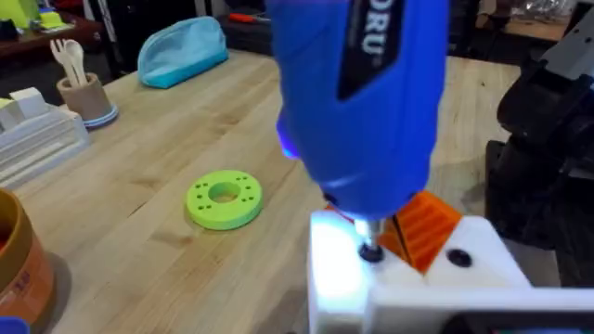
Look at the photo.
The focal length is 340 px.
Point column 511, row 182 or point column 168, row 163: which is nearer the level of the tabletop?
Point column 168, row 163
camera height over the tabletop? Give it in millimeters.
Approximately 287 millimeters
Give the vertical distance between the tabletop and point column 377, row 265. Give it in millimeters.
Approximately 213 millimeters
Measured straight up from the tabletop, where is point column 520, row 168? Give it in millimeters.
Approximately 57 millimeters
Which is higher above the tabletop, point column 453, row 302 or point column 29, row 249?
Point column 453, row 302
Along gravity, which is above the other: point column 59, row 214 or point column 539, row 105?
Point column 539, row 105
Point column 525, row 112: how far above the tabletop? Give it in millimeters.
Approximately 136 millimeters
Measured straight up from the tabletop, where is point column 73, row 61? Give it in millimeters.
Approximately 91 millimeters
